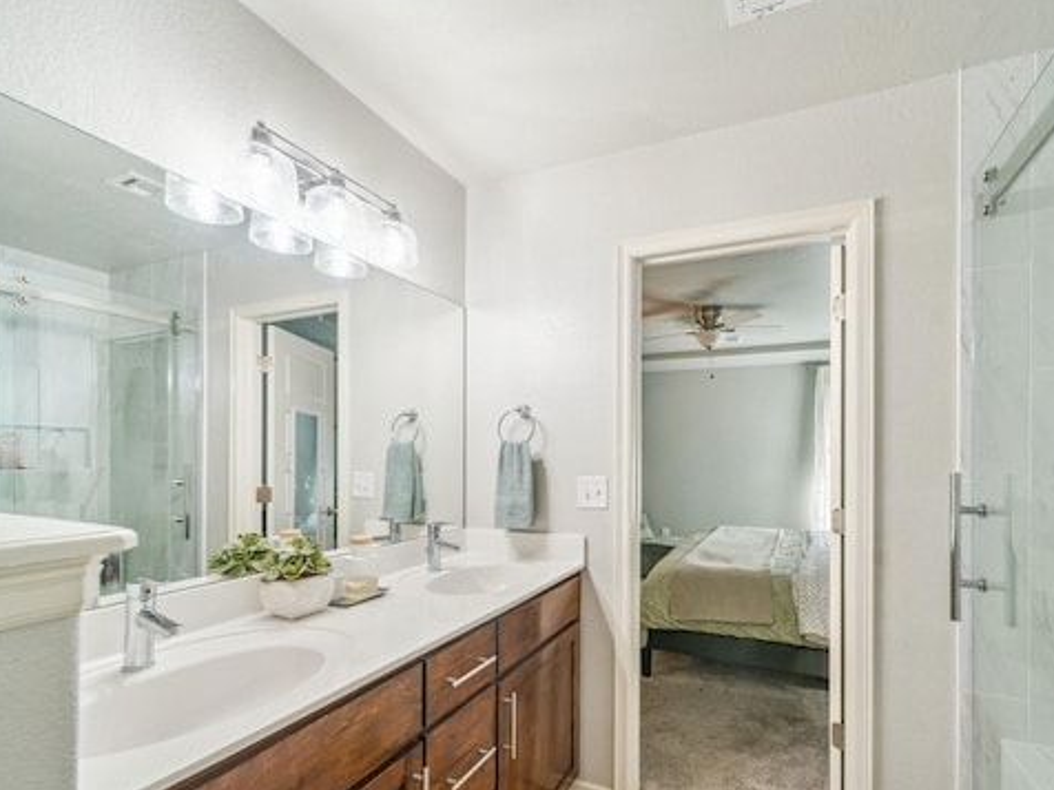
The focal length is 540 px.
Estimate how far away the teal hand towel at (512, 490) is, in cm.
201.4
